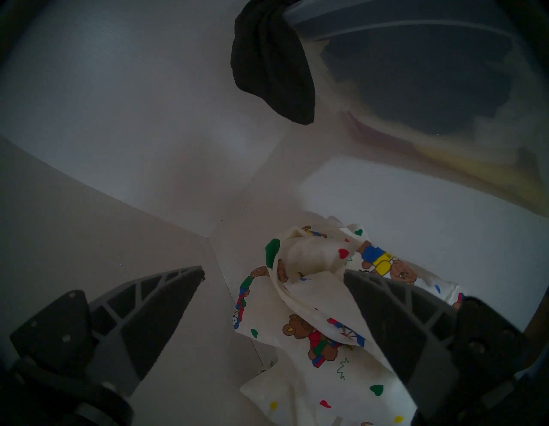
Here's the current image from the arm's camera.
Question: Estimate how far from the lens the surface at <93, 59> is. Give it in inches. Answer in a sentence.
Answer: The depth of the surface at <93, 59> is 10.0 in.

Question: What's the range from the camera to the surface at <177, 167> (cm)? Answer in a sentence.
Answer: Seen from the camera, the surface at <177, 167> lies at a depth of 41.1 cm.

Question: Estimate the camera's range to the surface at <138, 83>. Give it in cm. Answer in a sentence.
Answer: The distance between the lens and the surface at <138, 83> is 31.1 cm.

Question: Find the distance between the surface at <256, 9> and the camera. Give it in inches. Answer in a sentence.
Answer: Looking through the camera, the surface at <256, 9> is about 6.5 in away.

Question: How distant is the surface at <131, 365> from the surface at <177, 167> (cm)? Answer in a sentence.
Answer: In the real scene, the surface at <177, 167> and the surface at <131, 365> are separated by 40.9 cm, point to point.

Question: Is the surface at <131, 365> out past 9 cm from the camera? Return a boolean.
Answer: false

